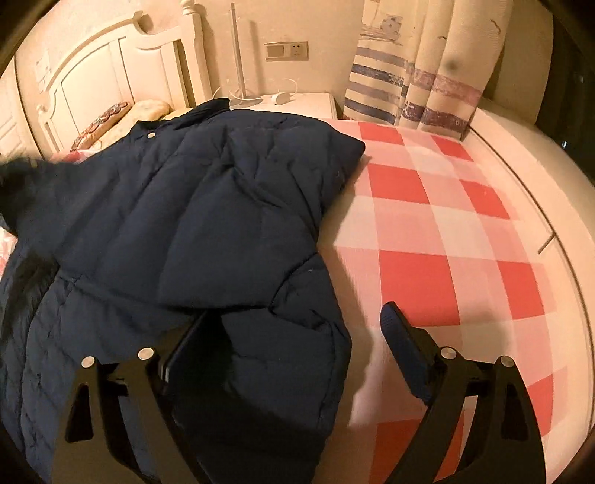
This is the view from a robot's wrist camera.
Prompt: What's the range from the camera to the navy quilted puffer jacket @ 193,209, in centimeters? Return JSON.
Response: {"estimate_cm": 13.5}

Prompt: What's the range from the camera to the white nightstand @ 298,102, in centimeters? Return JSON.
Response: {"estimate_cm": 73.3}

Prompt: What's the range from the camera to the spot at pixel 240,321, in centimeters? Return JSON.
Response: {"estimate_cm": 10.7}

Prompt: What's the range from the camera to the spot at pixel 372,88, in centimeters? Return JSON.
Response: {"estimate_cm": 52.4}

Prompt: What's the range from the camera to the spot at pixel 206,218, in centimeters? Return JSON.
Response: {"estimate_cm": 12.7}

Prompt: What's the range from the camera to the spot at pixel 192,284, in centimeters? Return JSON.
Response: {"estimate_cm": 10.6}

